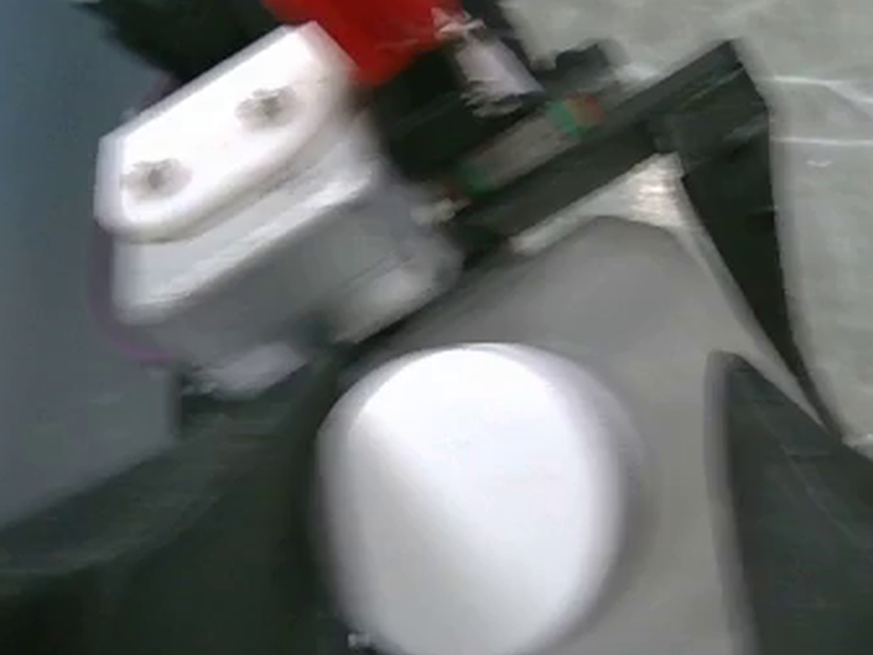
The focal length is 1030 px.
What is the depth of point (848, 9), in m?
0.478
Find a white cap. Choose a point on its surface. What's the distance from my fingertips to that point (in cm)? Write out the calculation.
Where the fingertips would meet: pixel (528, 378), depth: about 14.9 cm
White cap: pixel (474, 463), depth: about 12.2 cm
Ahead = object depth - fingertip depth = 12.2 - 14.9 = -2.7 cm
Right of the fingertips: about -0.5 cm
Down from the fingertips: about 0.7 cm
Total distance = sqrt(ahead^2 + right^2 + down^2) = sqrt((-2.7)^2 + (-0.5)^2 + 0.7^2) = 2.8 cm
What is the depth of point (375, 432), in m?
0.126
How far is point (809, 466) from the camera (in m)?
0.099
